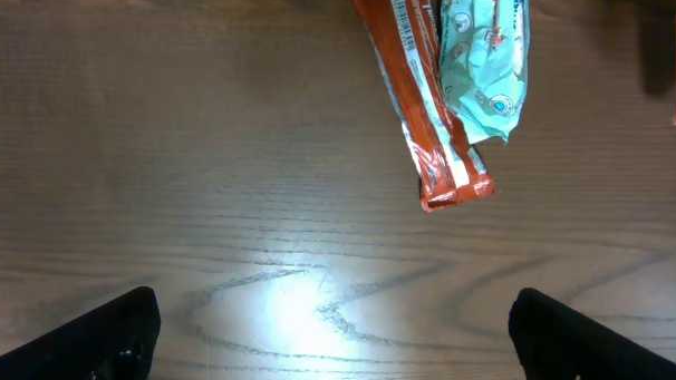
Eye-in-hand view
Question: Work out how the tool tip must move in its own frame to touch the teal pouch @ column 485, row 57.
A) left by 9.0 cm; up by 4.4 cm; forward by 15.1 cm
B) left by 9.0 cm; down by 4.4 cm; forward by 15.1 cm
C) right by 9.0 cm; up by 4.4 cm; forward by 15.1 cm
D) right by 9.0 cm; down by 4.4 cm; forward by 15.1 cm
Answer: C

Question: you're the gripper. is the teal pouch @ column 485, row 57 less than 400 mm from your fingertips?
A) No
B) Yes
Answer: B

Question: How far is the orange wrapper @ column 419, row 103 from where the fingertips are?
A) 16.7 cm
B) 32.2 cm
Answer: A

